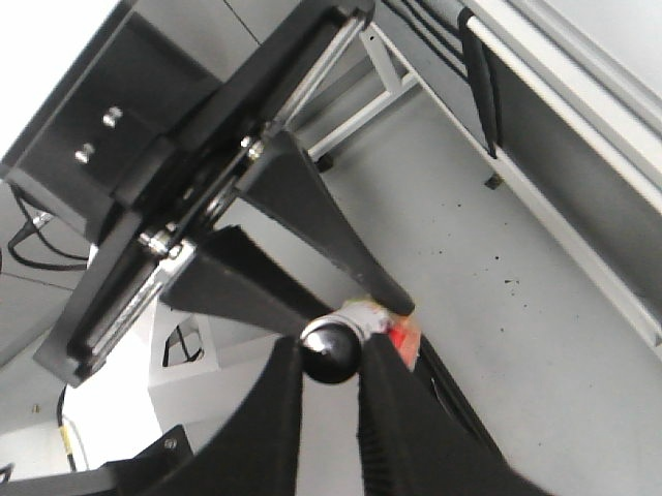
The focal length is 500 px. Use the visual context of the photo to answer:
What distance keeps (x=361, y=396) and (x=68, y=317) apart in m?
0.110

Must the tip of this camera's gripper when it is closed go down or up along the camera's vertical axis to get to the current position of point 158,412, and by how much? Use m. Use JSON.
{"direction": "down", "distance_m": 0.150}

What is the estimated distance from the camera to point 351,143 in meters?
1.333

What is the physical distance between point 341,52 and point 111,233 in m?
0.097

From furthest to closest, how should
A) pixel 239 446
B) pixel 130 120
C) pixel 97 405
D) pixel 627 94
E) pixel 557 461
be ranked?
pixel 557 461, pixel 97 405, pixel 627 94, pixel 130 120, pixel 239 446

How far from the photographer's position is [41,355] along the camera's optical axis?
0.550 ft

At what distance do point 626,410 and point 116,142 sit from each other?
103.4 centimetres

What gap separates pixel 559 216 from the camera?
2.102ft

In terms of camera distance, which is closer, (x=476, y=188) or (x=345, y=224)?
(x=345, y=224)

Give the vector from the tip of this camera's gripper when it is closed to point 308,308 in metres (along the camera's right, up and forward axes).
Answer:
(-0.010, 0.006, 0.067)

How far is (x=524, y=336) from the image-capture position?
102.6 centimetres

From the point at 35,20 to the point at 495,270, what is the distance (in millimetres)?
1078

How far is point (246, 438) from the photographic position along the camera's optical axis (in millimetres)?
74

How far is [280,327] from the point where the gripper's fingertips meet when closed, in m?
0.063

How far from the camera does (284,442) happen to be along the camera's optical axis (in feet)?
0.240

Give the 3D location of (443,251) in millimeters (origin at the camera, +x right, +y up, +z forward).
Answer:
(244, -32, 1147)

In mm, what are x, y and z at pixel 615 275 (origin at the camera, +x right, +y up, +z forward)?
(325, -44, 591)

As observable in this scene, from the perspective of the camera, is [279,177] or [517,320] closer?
[279,177]

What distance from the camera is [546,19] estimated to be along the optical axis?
0.309 m

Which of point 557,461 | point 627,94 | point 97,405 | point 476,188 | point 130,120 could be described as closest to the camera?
point 130,120

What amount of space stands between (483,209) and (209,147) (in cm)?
105.5

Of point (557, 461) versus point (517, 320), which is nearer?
point (557, 461)

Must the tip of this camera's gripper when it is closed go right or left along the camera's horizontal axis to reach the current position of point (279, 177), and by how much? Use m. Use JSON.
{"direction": "left", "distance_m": 0.019}

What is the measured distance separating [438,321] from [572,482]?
1.234 ft

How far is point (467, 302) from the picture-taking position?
1094 millimetres

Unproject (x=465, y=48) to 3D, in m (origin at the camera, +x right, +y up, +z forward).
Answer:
(0.127, 0.183, 0.494)

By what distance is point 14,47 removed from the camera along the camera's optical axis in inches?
3.79
